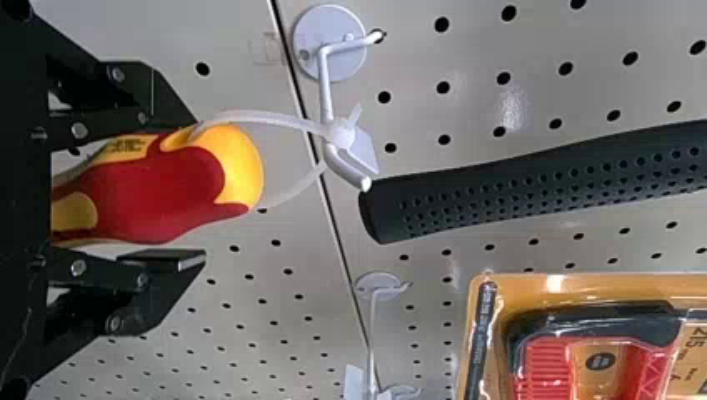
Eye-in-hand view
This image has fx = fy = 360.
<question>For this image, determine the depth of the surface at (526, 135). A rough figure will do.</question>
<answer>19 centimeters</answer>
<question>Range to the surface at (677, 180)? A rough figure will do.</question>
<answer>11 centimeters</answer>
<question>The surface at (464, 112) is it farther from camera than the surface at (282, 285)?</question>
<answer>no</answer>
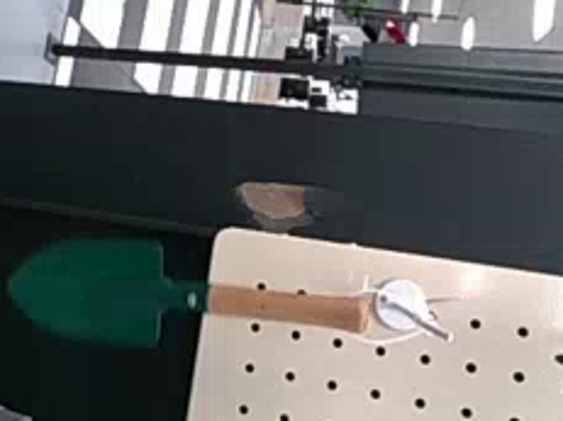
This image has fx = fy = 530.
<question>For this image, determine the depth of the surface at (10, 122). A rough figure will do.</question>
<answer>46 centimeters</answer>
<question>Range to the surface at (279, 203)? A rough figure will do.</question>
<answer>42 centimeters</answer>
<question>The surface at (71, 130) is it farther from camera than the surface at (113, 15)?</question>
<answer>no</answer>
